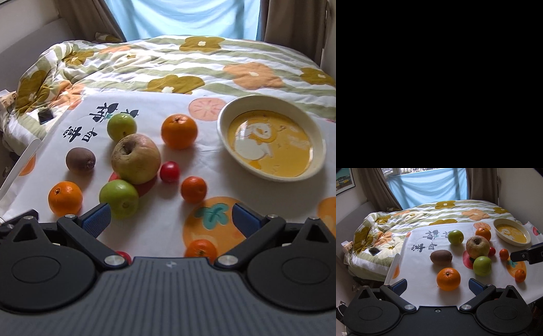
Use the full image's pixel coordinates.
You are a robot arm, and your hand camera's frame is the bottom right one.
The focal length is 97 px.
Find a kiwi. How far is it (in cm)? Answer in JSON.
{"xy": [441, 256], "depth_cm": 27.4}
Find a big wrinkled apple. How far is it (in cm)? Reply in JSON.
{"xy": [477, 247], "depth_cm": 24.6}
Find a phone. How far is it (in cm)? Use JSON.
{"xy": [374, 251], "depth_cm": 73.1}
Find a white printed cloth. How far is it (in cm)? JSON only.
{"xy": [420, 268], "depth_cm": 29.5}
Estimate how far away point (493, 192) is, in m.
1.104
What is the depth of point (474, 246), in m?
0.251
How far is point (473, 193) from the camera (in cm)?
121.4
